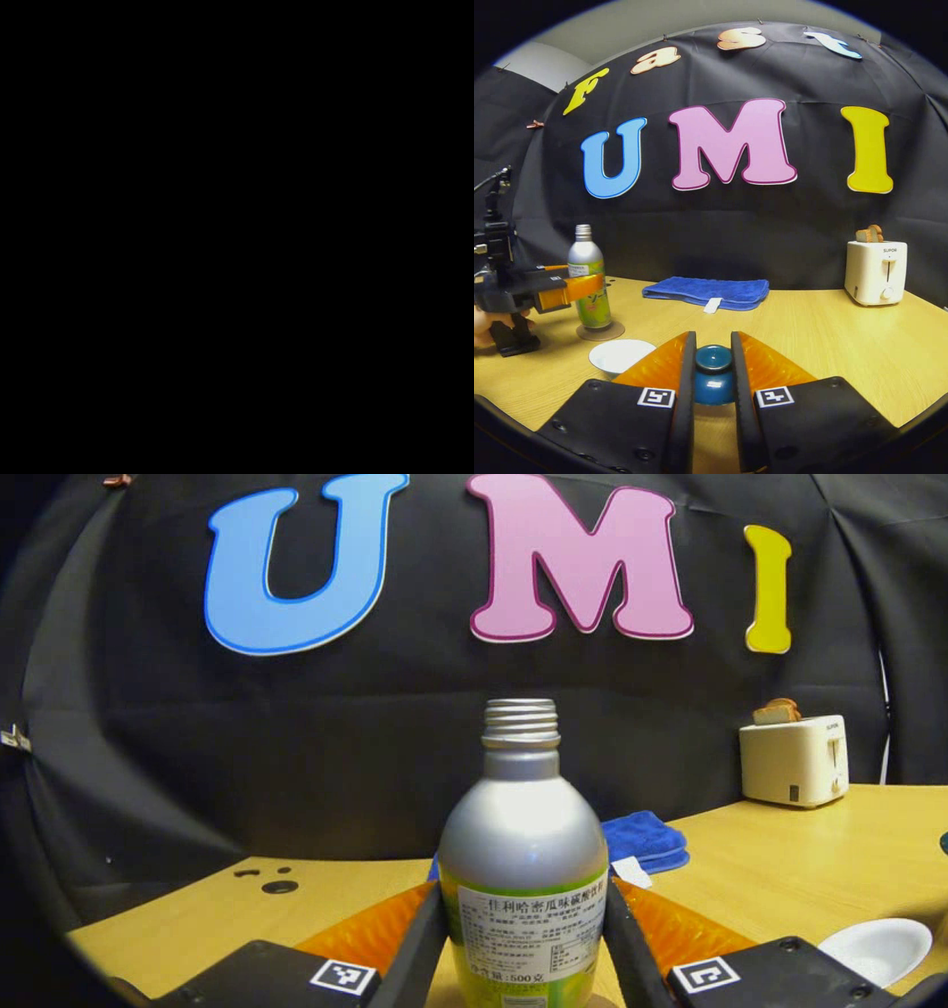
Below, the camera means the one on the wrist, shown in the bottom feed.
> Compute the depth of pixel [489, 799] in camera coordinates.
4.4 inches.
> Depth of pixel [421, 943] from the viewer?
3.8 inches.
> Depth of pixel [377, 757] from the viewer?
18.0 inches.
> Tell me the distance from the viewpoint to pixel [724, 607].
18.8 inches.
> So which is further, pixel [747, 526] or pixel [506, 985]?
Pixel [747, 526].
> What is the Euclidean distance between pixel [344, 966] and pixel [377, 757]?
15.6 inches.
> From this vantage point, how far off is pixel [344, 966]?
2.8 inches.
